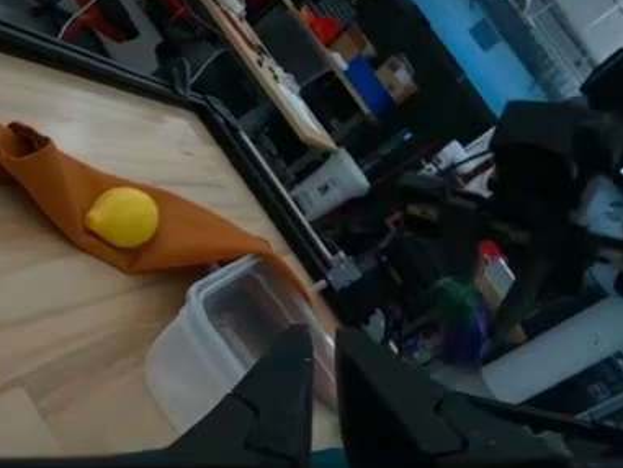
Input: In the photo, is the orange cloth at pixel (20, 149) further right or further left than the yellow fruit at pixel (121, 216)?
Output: Left.
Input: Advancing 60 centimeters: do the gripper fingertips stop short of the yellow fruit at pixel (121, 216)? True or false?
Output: False.
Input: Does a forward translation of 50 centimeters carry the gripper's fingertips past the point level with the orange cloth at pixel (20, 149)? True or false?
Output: True.
